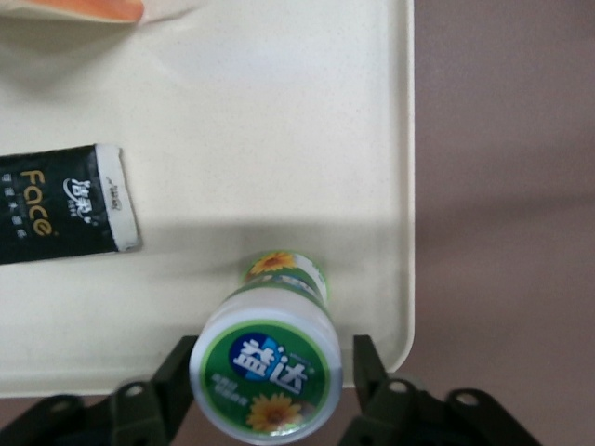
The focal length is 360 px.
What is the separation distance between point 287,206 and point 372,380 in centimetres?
10.8

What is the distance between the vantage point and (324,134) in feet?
0.62

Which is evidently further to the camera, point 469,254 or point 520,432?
point 469,254

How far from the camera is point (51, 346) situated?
216 millimetres

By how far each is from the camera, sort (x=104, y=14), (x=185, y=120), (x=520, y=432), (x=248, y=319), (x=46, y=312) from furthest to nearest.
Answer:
(x=46, y=312)
(x=185, y=120)
(x=104, y=14)
(x=248, y=319)
(x=520, y=432)

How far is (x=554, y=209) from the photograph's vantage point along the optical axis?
0.634 ft

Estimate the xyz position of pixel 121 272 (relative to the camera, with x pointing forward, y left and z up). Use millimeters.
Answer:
(206, 104, -28)

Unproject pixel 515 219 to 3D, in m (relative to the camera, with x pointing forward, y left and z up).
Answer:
(0.195, -0.117, 0.002)

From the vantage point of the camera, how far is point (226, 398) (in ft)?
0.41

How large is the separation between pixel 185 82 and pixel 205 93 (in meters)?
0.01

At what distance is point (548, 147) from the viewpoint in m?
0.19

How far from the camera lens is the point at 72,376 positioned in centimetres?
22.0

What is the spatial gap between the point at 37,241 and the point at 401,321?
0.19 metres

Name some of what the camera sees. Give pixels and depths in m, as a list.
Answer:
- gum (264, 372): 0.123 m
- tray (279, 111): 0.187 m

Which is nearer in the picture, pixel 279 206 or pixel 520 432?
pixel 520 432

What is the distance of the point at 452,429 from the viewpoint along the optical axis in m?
0.09

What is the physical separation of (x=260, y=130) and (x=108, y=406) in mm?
139

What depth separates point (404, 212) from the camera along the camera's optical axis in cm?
19.4
